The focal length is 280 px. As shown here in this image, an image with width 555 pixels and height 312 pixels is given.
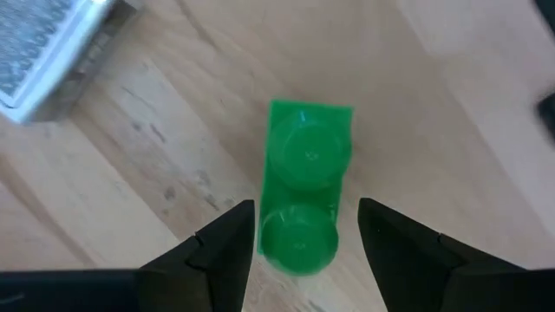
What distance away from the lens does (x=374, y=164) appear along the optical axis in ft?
0.417

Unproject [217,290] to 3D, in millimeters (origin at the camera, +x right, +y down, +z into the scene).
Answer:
(-14, 30, 64)

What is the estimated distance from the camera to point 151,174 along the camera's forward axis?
0.428 feet

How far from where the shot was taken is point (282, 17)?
4.61 inches

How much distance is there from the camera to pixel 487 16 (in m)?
0.115

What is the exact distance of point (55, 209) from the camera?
0.135 meters

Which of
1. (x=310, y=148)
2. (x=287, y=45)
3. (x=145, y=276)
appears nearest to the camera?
(x=145, y=276)

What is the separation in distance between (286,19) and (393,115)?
6.2 cm

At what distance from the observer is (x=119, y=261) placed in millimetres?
139

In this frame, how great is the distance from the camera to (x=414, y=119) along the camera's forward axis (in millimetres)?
123

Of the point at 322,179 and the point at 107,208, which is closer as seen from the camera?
the point at 322,179

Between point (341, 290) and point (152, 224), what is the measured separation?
3.86 inches

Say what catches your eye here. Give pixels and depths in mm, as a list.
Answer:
- green brick (302,184): 95 mm

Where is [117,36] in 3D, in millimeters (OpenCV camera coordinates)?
(-70, -53, 120)

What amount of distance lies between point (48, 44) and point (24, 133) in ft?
0.168

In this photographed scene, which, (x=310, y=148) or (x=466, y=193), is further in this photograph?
(x=466, y=193)

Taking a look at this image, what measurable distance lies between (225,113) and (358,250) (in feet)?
0.293

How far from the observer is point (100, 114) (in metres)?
0.126
